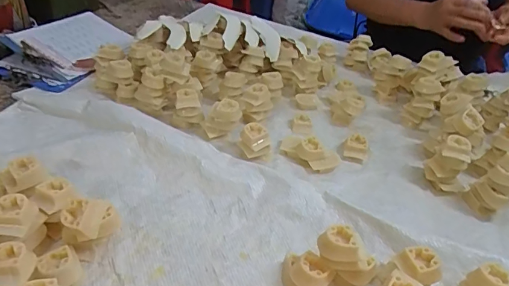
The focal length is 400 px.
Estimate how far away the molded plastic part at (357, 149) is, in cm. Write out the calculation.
Opposite edges: (356, 133), (356, 159)
Real size: about 4.0 cm
Size in the image = 159 - 133 = 26 px
Depth = focal length * real size / size in the image = 400 * 4.0 / 26 = 61.5 cm
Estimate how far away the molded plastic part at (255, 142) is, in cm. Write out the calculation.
Opposite edges: (253, 122), (253, 158)
Real size: about 5.1 cm
Size in the image = 158 - 122 = 36 px
Depth = focal length * real size / size in the image = 400 * 5.1 / 36 = 56.7 cm
